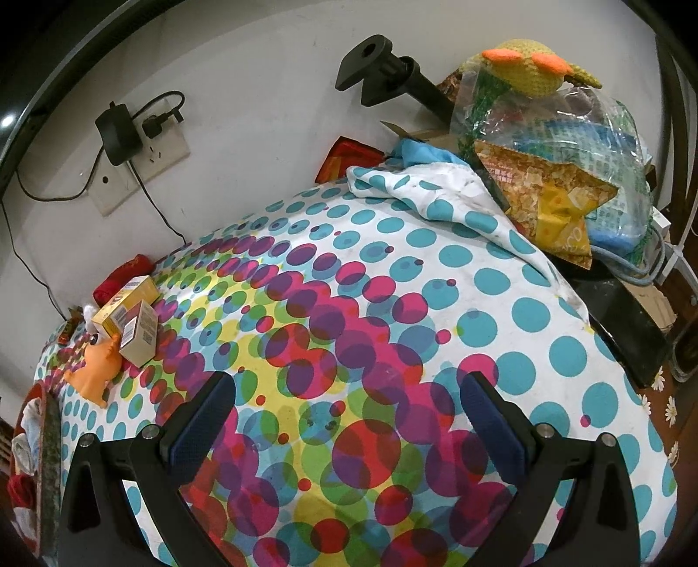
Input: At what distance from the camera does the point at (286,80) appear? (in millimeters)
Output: 231 millimeters
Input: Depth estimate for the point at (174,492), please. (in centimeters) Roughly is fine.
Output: 4 centimeters
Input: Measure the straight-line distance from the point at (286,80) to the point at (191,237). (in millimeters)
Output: 248 millimeters
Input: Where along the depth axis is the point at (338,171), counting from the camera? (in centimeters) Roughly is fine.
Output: 32 centimeters
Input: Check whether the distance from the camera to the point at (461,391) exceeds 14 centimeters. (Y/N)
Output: N
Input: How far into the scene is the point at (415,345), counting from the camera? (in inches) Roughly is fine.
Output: 6 inches
